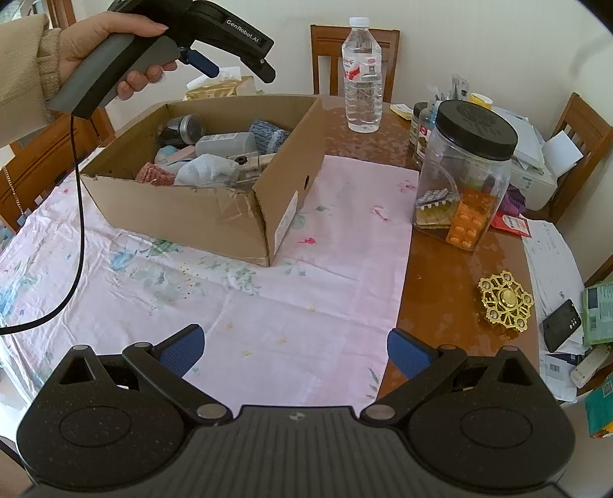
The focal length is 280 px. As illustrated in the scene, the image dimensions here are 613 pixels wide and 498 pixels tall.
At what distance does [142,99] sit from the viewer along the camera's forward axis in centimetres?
151.9

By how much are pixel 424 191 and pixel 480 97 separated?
1.120ft

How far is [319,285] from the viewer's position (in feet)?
0.94

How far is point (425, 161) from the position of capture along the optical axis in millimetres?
263

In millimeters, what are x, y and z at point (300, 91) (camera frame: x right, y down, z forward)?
(16, -850, 1233)

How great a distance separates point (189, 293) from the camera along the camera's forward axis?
0.29m

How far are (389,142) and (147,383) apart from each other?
50.7cm

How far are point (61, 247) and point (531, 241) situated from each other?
73.4cm

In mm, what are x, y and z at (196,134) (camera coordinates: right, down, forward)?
(-166, -213, 417)

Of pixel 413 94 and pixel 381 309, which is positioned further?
pixel 413 94

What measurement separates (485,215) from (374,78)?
0.30m

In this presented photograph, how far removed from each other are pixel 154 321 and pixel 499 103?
4.767 feet

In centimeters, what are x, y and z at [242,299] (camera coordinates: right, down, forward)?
(-5.5, 3.7, 28.2)

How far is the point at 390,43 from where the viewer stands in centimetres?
87.1

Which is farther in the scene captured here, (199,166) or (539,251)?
(539,251)

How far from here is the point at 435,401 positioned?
0.184 ft

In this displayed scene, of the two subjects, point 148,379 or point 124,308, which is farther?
point 124,308

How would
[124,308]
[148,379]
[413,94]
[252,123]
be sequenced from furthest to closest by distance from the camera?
[413,94]
[252,123]
[124,308]
[148,379]

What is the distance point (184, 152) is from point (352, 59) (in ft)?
1.03

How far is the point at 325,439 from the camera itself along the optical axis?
0.05 meters

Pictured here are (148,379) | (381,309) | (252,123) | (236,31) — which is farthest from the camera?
(252,123)

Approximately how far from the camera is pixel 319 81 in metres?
1.12

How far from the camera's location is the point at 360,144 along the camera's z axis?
1.491 ft
